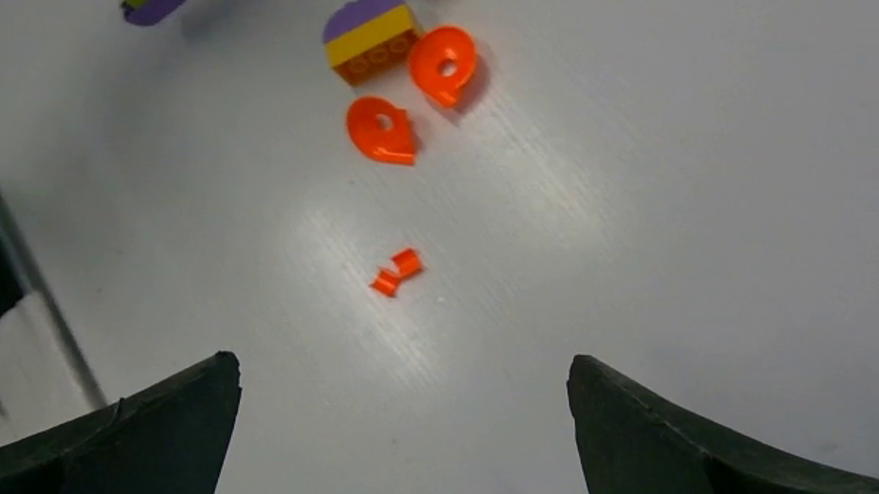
fingertip-to-purple-and-yellow brick at (370,35) lateral offset = 32 millimetres left
gripper approach distance the purple-and-yellow brick at (370,35) = 297 millimetres
